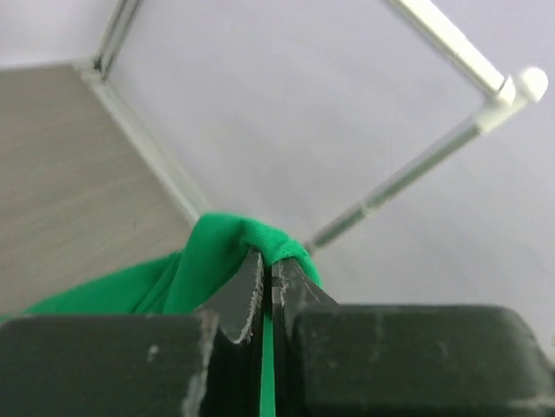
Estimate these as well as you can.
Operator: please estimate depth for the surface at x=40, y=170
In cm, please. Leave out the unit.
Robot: 63.1
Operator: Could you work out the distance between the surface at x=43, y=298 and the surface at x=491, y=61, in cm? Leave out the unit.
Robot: 68.7
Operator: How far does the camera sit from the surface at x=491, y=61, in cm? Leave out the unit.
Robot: 50.3
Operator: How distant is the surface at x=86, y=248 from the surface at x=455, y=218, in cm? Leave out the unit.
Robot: 58.1
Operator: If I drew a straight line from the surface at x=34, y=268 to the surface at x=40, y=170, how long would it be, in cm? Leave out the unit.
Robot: 17.2
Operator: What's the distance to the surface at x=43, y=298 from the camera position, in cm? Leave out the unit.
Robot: 54.0
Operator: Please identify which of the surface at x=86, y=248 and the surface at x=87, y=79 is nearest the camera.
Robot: surface at x=86, y=248
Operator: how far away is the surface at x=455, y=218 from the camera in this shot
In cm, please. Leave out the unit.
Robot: 60.4
